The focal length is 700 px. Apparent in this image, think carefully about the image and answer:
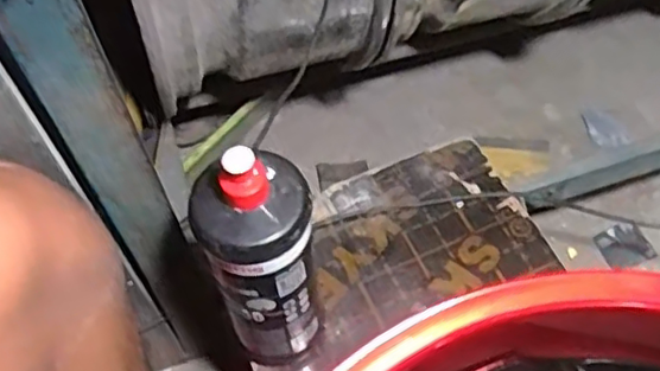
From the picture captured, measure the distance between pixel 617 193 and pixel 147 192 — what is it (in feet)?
2.205

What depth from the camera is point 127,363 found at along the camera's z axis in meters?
0.452

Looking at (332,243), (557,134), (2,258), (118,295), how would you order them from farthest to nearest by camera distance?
1. (557,134)
2. (332,243)
3. (118,295)
4. (2,258)

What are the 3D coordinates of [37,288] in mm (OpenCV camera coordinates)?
(-147, 52, 360)

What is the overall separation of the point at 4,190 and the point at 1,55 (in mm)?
81

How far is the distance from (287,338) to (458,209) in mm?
247

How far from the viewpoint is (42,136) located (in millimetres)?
442

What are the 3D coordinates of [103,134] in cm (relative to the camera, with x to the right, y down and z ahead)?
(-14.3, -3.2, 45.3)

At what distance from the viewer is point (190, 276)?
63.8cm

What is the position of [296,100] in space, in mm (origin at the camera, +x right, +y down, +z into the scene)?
(-50, -127, 1050)

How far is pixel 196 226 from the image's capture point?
18.16 inches

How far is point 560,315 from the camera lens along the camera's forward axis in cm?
40.8

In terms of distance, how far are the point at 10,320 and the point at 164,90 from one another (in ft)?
1.205

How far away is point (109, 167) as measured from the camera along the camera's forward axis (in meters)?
0.482

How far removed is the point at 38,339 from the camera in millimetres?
368

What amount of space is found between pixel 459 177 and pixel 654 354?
0.353m

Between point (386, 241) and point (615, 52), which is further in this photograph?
point (615, 52)

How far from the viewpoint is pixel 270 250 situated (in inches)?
18.11

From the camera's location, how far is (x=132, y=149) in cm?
47.9

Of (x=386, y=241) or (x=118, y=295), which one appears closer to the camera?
(x=118, y=295)

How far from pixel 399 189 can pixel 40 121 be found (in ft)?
1.312

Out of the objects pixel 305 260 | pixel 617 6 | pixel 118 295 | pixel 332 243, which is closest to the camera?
pixel 118 295

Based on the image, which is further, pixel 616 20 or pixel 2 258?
pixel 616 20
